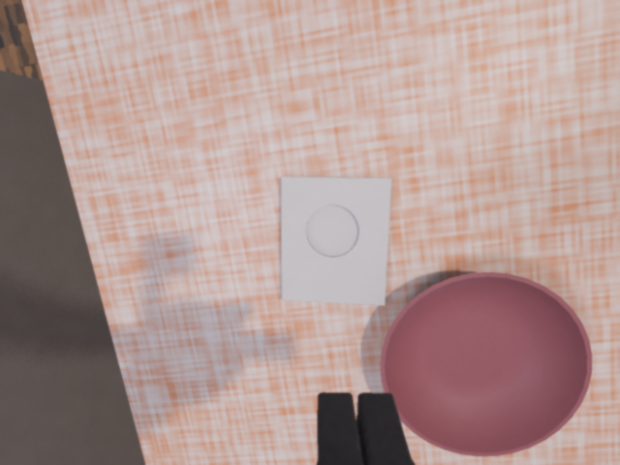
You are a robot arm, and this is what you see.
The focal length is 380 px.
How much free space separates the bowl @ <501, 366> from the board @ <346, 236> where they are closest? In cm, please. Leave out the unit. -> 1.6
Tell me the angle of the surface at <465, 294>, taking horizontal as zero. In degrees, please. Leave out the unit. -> 33
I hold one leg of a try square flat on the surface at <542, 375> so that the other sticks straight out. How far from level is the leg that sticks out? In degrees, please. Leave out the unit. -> 53
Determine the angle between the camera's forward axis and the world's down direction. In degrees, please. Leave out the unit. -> 13
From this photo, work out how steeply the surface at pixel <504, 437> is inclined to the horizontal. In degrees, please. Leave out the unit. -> 54
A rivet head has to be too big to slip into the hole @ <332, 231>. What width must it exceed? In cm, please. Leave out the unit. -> 3.7
